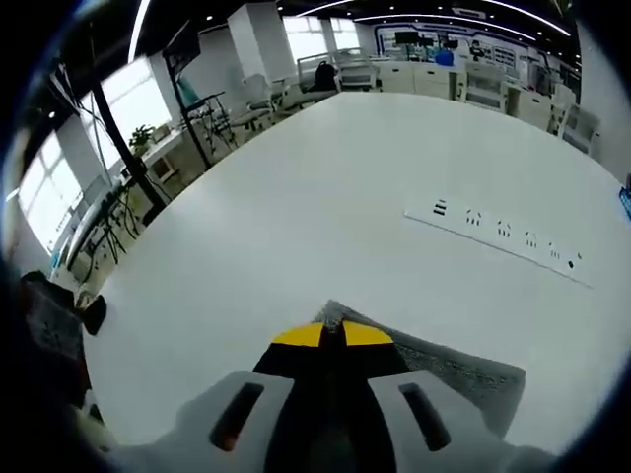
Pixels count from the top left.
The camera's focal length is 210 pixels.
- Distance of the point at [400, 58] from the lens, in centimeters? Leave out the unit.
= 362.1
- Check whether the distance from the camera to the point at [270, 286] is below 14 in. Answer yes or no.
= Yes
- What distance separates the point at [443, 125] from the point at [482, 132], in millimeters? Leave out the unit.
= 100
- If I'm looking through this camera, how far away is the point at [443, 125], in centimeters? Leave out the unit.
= 37.1
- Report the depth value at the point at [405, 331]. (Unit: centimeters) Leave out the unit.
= 13.9
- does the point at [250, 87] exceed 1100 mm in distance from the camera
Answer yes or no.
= Yes
